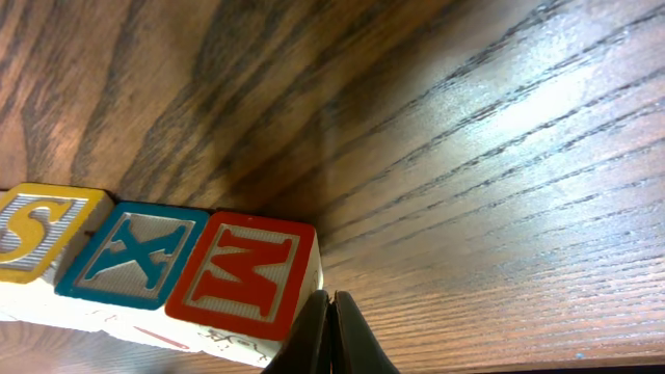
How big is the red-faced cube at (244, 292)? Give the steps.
Physical span ≈ 3.8 cm
Opposite edges: (213, 354), (282, 220)
Span in the image = √((282 − 213)² + (354 − 220)²) = 151 px
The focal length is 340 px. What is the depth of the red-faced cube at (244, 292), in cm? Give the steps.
Depth = focal length × physical span ÷ span in the image = 340 × 3.8 ÷ 151 = 8.6 cm
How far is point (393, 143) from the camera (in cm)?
6.9
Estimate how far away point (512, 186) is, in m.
0.07
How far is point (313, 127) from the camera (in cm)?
6.9
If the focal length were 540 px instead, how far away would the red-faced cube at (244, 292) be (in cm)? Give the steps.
Depth = focal length × physical span ÷ span in the image = 540 × 3.8 ÷ 151 = 13.6 cm
